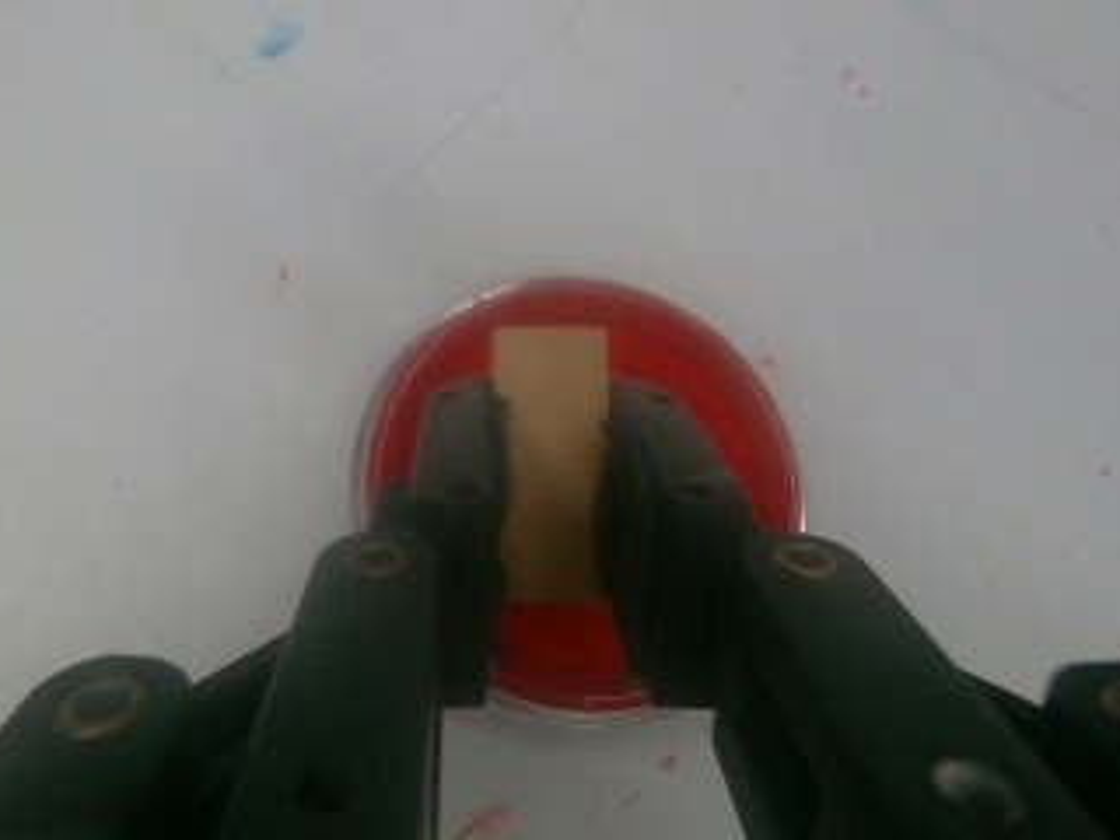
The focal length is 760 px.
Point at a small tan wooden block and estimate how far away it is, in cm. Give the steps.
Pixel: (551, 365)
Edges: (549, 330), (549, 600)
Size in pixels = 600 − 330 = 270 px
True size ≈ 3.5 cm
Distance from the camera = focal length × true size / size in pixels = 760 × 3.5 / 270 = 9.9 cm
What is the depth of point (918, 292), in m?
0.168
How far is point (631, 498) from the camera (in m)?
0.085
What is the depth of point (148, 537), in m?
0.136
